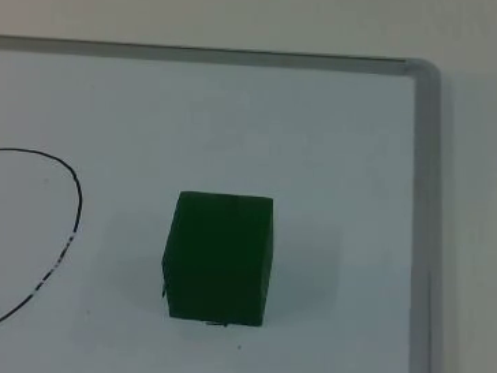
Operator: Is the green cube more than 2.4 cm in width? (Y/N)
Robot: Y
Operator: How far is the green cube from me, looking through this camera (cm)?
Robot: 39.9
